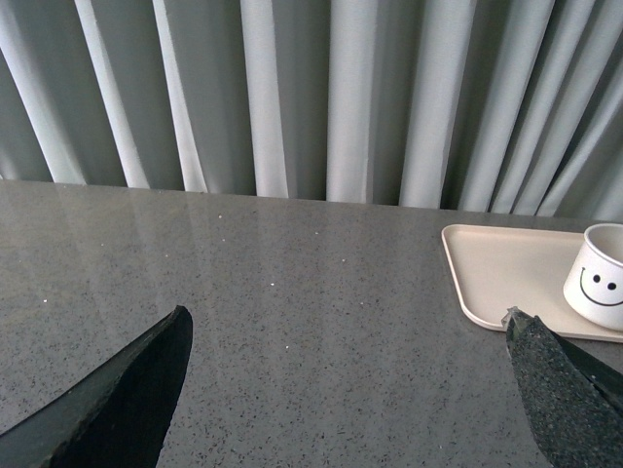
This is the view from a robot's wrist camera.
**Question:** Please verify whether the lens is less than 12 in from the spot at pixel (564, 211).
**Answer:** No

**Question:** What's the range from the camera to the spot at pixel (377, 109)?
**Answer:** Somewhere near 60.1 cm.

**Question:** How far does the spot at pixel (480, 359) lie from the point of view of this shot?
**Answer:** Roughly 39.3 cm.

